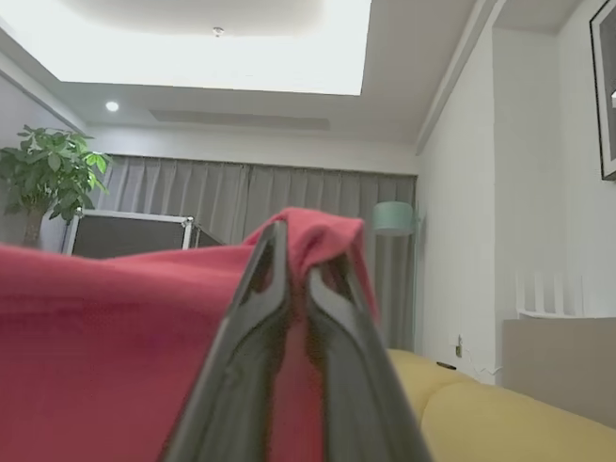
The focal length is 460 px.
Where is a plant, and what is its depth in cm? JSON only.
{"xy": [45, 174], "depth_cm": 311.4}
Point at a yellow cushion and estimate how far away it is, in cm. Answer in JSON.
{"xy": [585, 434], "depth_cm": 74.1}
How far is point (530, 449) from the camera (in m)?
0.738
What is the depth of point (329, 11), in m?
2.606
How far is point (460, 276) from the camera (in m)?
2.253
